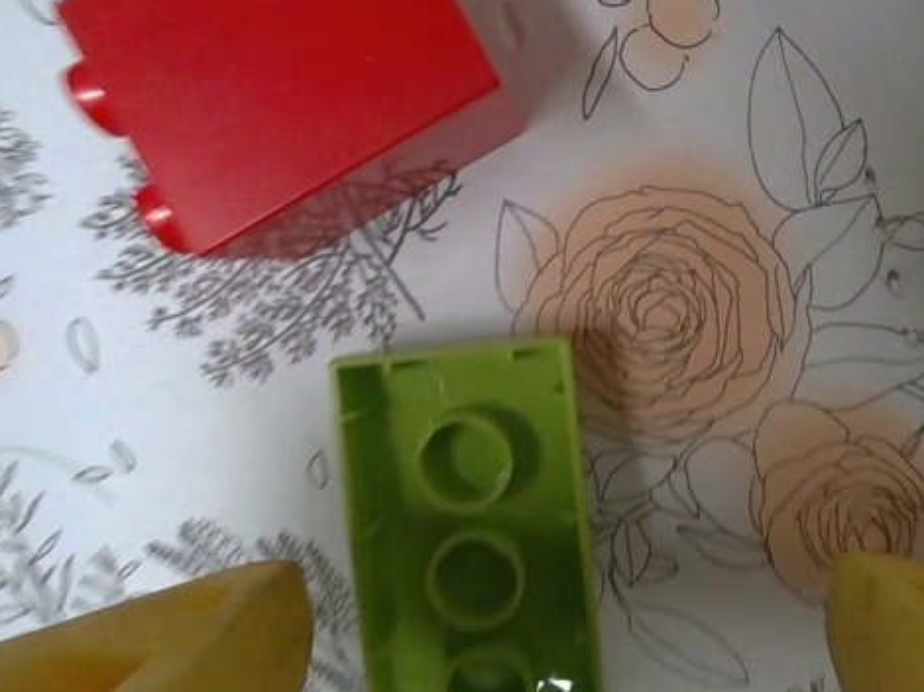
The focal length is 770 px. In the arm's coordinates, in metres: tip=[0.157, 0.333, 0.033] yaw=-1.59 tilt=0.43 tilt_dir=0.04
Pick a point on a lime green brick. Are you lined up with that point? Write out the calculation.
Lime green brick: pixel (464, 486)
Spot straight below the gripper: (571, 551)
Gap right in the picture: about -0.014 m
Gap up in the picture: about 0.010 m
Picture right, in the arm's axes = (cos(yaw), sin(yaw)) = (cos(-1.59), sin(-1.59)) = (-0.019, -1.000)
Picture up, in the arm's axes = (-sin(yaw), cos(yaw)) = (1.000, -0.019)
Move = gap right * picture right + gap up * picture up = -0.014 * (-0.019, -1.000) + 0.010 * (1.000, -0.019) = (0.010, 0.014) m
Target = tip + move = (0.157, 0.333) + (0.010, 0.014) = (0.167, 0.347) m
Distance to move = sqrt(0.010^2 + 0.014^2) = 0.017 m
Lined up (within 0.02 m)? 0.017 < 0.02, so yes
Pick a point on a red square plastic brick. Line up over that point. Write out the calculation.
Red square plastic brick: pixel (286, 59)
Spot straight below the gripper: (571, 551)
Gap right in the picture: about -0.028 m
Gap up in the picture: about 0.061 m
Picture right, in the arm's axes = (cos(yaw), sin(yaw)) = (cos(-1.59), sin(-1.59)) = (-0.019, -1.000)
Picture up, in the arm's axes = (-sin(yaw), cos(yaw)) = (1.000, -0.019)
Move = gap right * picture right + gap up * picture up = -0.028 * (-0.019, -1.000) + 0.061 * (1.000, -0.019) = (0.062, 0.027) m
Target = tip + move = (0.157, 0.333) + (0.062, 0.027) = (0.219, 0.360) m
Distance to move = sqrt(0.062^2 + 0.027^2) = 0.068 m
Lined up before moving (within 0.02 m)? 0.068 >= 0.02, so no
